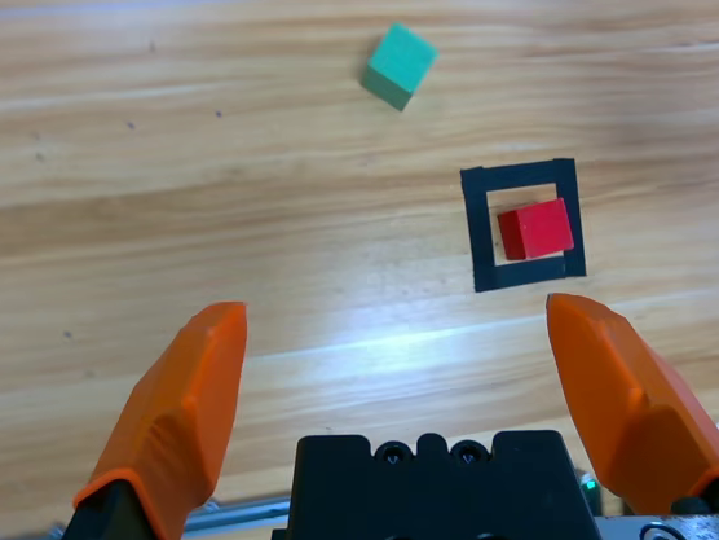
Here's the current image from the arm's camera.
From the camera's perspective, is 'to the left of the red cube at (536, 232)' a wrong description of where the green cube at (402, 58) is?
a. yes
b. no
b.
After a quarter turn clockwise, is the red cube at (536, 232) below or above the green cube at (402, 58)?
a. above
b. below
b.
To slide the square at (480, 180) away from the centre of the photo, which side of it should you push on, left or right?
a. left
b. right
a.
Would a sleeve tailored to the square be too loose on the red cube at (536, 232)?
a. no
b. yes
b.
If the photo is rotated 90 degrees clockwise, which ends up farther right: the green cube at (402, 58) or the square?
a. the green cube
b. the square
a.
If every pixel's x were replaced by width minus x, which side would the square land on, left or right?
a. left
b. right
a.
